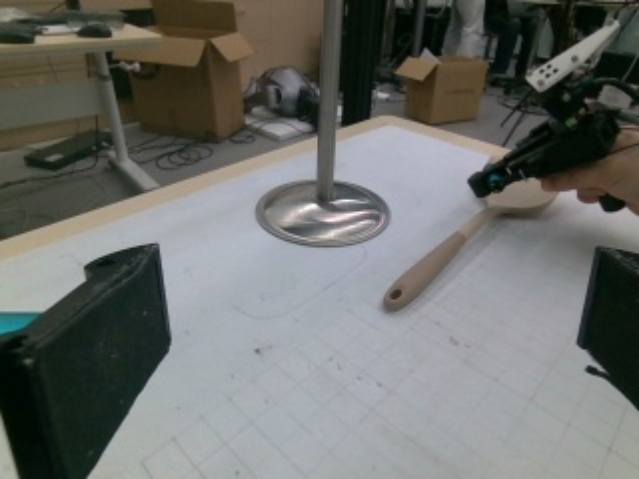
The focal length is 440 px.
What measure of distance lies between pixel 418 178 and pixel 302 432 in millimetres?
398

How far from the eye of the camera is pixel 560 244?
44.7cm

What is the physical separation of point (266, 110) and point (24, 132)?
1316 mm

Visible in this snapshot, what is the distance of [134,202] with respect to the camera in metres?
0.50

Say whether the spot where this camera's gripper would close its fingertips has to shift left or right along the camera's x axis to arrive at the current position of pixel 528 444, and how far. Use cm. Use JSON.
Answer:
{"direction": "right", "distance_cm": 11.4}

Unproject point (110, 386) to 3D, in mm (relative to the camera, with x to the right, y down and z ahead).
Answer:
(-35, 24, 73)

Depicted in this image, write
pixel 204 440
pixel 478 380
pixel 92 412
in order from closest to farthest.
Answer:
pixel 92 412 → pixel 204 440 → pixel 478 380

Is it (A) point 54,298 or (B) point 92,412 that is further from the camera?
(A) point 54,298

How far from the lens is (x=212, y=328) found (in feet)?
1.09

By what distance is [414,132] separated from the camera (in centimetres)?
73.1

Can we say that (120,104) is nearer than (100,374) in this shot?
No

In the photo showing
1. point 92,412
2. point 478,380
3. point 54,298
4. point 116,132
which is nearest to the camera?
point 92,412

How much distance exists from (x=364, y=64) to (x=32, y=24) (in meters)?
1.22

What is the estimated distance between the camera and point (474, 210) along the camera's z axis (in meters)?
0.50

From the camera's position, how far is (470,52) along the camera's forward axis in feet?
10.66

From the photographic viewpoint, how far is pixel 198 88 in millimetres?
2279

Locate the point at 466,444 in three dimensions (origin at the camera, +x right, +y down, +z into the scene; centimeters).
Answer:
(8.8, 12.3, 25.7)

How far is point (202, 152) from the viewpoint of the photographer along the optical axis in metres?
2.28

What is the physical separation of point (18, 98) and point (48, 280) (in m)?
1.69

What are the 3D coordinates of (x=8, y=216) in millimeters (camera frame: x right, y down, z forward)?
(-1191, -88, 1681)

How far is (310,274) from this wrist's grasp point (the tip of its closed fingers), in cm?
28.2

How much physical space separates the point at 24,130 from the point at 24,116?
24.38 inches

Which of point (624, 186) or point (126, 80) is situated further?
point (126, 80)

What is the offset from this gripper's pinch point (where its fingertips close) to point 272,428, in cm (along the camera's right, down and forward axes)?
(-4.1, 10.7, 15.1)

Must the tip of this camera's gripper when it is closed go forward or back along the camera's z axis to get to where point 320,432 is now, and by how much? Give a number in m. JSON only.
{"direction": "forward", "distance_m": 0.149}

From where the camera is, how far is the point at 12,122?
1693 millimetres

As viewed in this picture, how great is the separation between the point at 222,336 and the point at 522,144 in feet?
1.17
